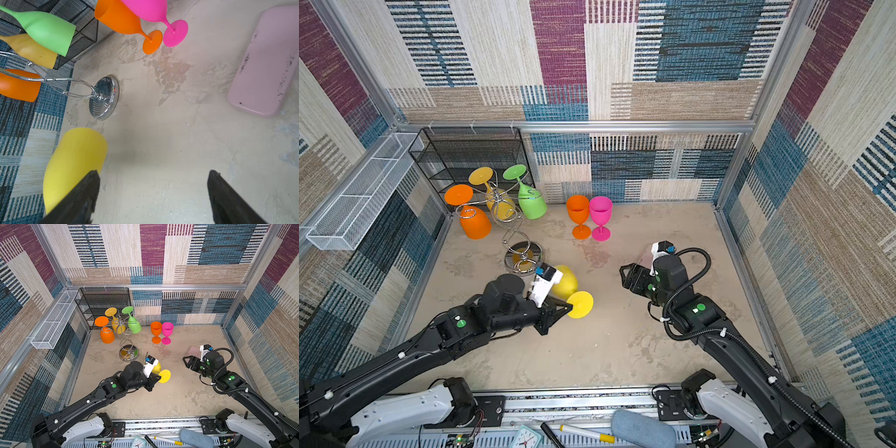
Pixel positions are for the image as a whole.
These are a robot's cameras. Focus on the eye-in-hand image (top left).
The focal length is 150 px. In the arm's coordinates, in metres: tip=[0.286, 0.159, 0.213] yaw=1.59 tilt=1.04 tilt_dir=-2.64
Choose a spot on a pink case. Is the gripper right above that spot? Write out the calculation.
Pink case: pixel (272, 59)
Where the gripper would land: (228, 171)
Error right in the image ≈ 0.097 m
Error up in the image ≈ 0.147 m
Image right, in the arm's axes = (cos(yaw), sin(yaw)) = (cos(1.59), sin(1.59)) = (-0.019, 1.000)
Image up, in the arm's axes = (-sin(yaw), cos(yaw)) = (-1.000, -0.019)
Move = error right · image right + error up · image up = 0.097 · (-0.019, 1.000) + 0.147 · (-1.000, -0.019) = (-0.149, 0.094) m
New position = tip + move = (0.286, 0.159) + (-0.149, 0.094) = (0.137, 0.253) m
Distance to move = √((-0.149)² + 0.094²) = 0.176 m
Lined up (within 0.02 m)? 0.176 ≥ 0.02, so no
